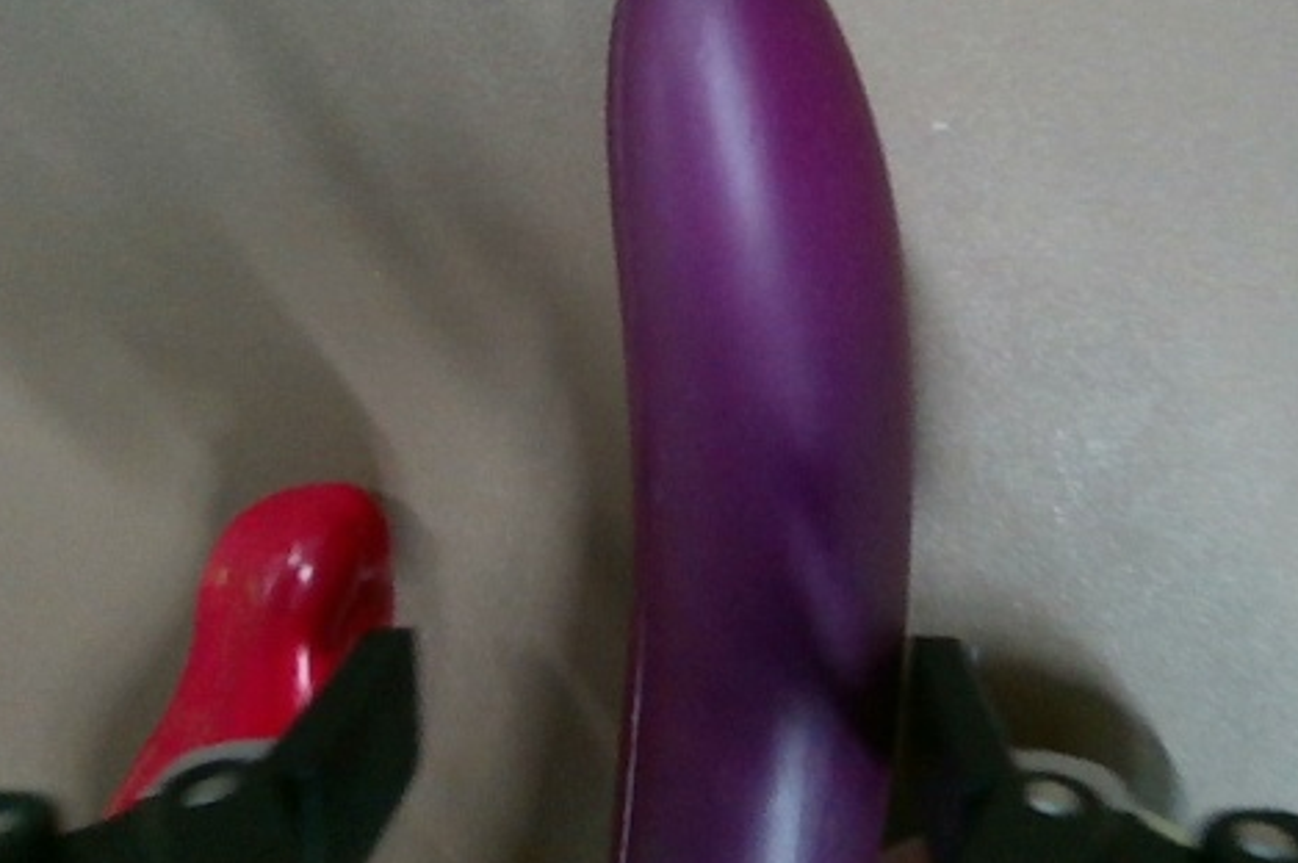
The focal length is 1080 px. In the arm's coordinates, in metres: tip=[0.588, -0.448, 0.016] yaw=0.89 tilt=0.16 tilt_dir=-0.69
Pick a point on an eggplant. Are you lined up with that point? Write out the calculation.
Eggplant: at (759, 482)
Going straight down, the gripper lands at: (663, 732)
Error right in the image ≈ 0.015 m
Error up in the image ≈ 0.050 m
Image right, in the arm's axes = (cos(yaw), sin(yaw)) = (cos(0.89), sin(0.89)) = (0.629, 0.777)
Image up, in the arm's axes = (-sin(yaw), cos(yaw)) = (-0.777, 0.629)
Move = error right × image right + error up × image up = 0.015 × (0.629, 0.777) + 0.050 × (-0.777, 0.629) = (-0.029, 0.043) m
New position = tip + move = (0.588, -0.448) + (-0.029, 0.043) = (0.559, -0.405) m
Length of the move = √((-0.029)² + 0.043²) = 0.052 m
Lined up (within 0.02 m)? 0.052 ≥ 0.02, so no
